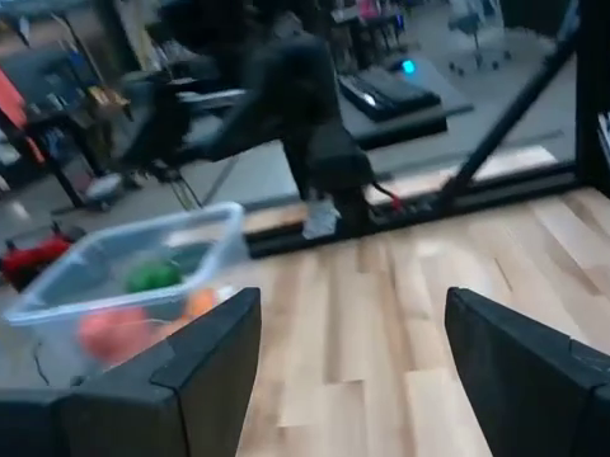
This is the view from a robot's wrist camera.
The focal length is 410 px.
Depth check: is the surface at (x=195, y=396) in front of the surface at (x=348, y=85) from the camera's point of view? Yes or no? -> Yes
Determine whether the surface at (x=242, y=274) or the surface at (x=450, y=67) is closer to the camera. Answer in a sentence. -> Checking the surface at (x=242, y=274) against the surface at (x=450, y=67), the one with less depth is the surface at (x=242, y=274).
what depth is the surface at (x=526, y=185) at
Give it in centimeters. Answer in a sentence. -> The depth at the surface at (x=526, y=185) is 62.1 cm.
Let me know the depth of the surface at (x=142, y=375). Give it in centimeters. Answer in a sentence. -> The surface at (x=142, y=375) is at a depth of 6.3 cm.
Determine the distance from the surface at (x=484, y=105) to the surface at (x=142, y=375). Give it in centimeters. Answer in a sentence. -> Measured point to point, the surface at (x=484, y=105) and the surface at (x=142, y=375) are 376.6 cm apart.
Estimate the camera's range to the surface at (x=484, y=105). Give it in centimeters. Answer in a sentence. -> The surface at (x=484, y=105) has a depth from the camera of 335.2 cm.
